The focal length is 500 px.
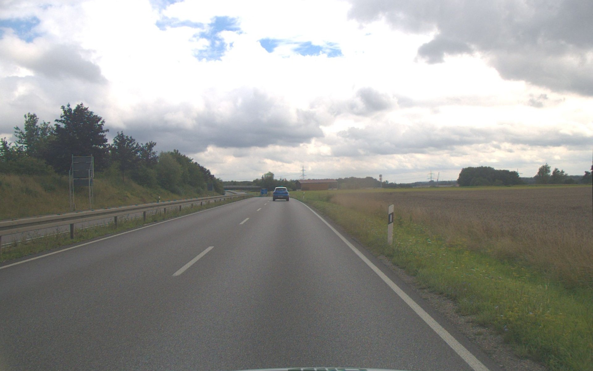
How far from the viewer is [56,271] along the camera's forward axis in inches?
356

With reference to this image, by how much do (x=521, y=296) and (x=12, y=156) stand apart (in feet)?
224

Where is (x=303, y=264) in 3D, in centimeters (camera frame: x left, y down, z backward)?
(-4, 153, -984)

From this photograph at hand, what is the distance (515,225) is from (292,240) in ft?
22.3

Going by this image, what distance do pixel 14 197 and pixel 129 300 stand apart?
44714 mm

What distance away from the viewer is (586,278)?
8982mm

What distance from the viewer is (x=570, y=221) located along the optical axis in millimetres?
15155

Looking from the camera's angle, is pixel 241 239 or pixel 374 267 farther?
pixel 241 239

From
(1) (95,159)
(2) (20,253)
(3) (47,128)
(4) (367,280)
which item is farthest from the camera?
(3) (47,128)

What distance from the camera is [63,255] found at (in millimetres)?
11396

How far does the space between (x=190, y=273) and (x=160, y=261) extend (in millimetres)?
1788

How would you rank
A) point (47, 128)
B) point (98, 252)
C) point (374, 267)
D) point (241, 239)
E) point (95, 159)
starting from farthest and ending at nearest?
1. point (47, 128)
2. point (95, 159)
3. point (241, 239)
4. point (98, 252)
5. point (374, 267)

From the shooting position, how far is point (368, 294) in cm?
715

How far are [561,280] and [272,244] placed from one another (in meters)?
6.82

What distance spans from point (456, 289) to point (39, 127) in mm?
67103

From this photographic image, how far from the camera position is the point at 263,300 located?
665cm

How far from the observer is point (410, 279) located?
847 cm

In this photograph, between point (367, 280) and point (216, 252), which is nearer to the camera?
point (367, 280)

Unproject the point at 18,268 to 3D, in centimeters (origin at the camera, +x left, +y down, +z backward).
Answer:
(541, 156, -954)

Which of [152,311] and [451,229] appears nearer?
[152,311]

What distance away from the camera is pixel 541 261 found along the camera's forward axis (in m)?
10.7

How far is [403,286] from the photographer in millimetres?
7642

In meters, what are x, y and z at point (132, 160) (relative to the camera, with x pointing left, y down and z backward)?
(25.67, -3.20, -75.72)
